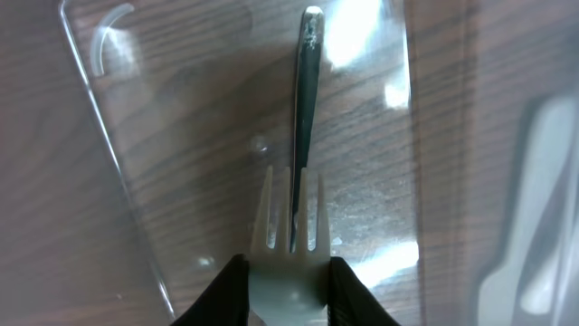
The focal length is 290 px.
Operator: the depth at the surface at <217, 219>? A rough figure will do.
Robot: Approximately 17cm
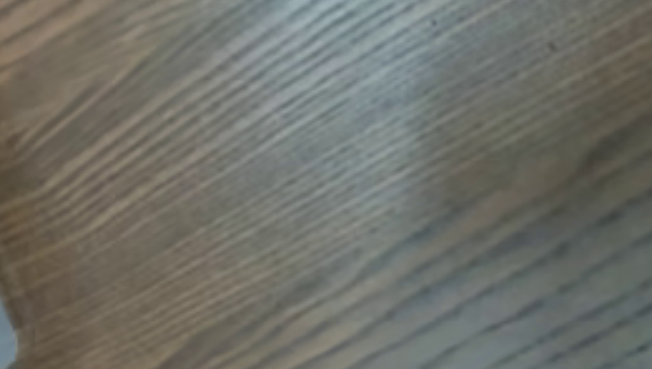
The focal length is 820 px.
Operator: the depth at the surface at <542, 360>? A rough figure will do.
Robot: Approximately 26cm
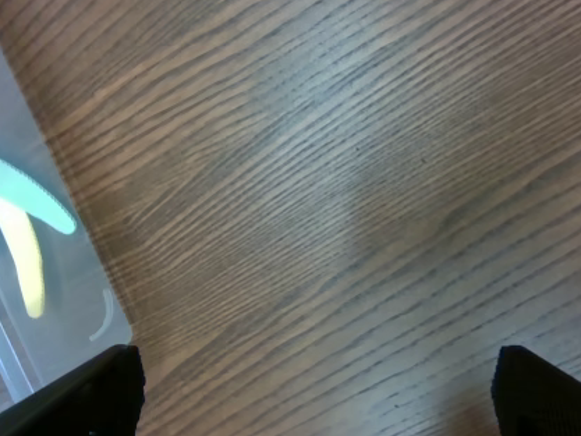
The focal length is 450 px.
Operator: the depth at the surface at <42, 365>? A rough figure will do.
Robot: Approximately 32cm
